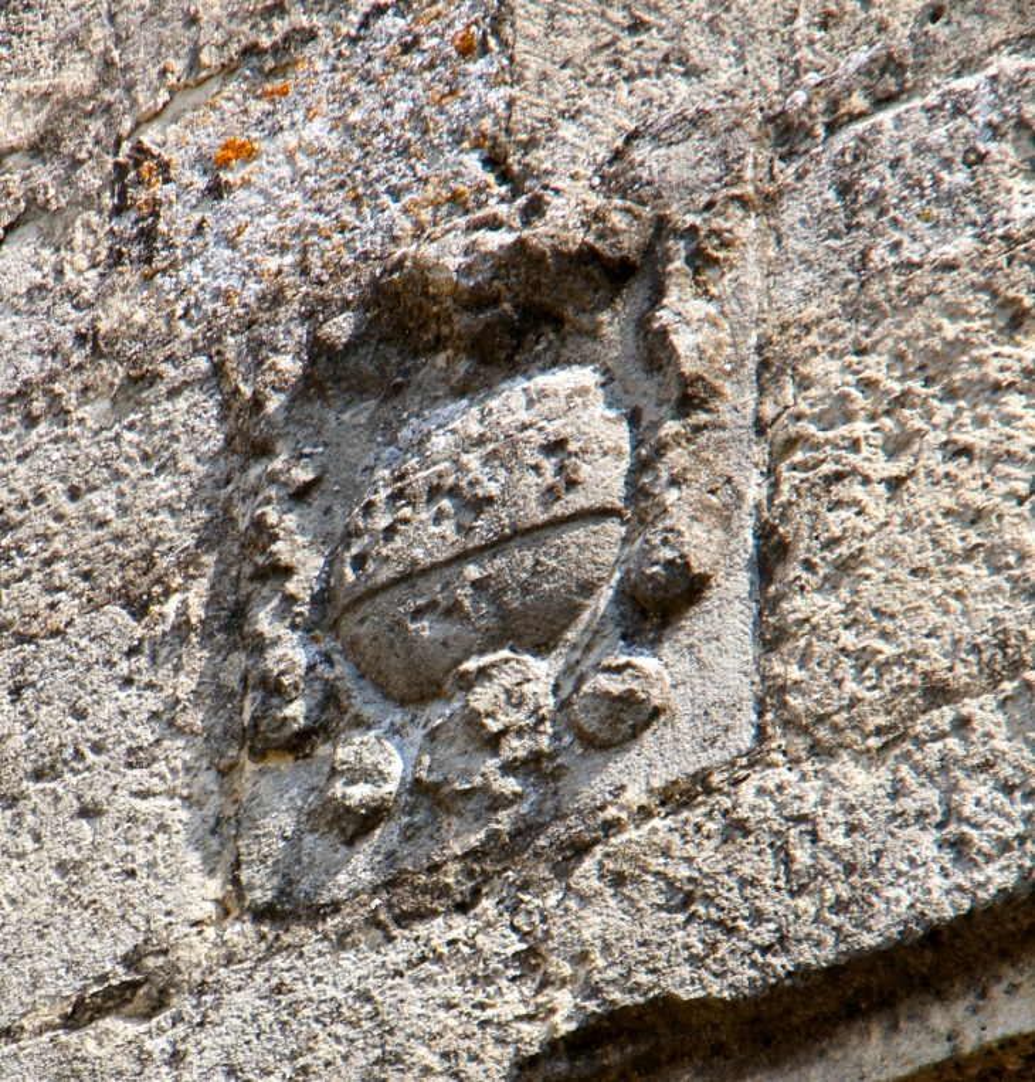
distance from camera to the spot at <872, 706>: 40 in.
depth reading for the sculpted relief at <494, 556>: 45 in.
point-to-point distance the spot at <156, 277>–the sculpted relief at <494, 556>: 19 in.
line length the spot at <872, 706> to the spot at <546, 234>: 16 in.
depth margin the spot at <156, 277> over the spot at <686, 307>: 12 in.
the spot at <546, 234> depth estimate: 49 in.
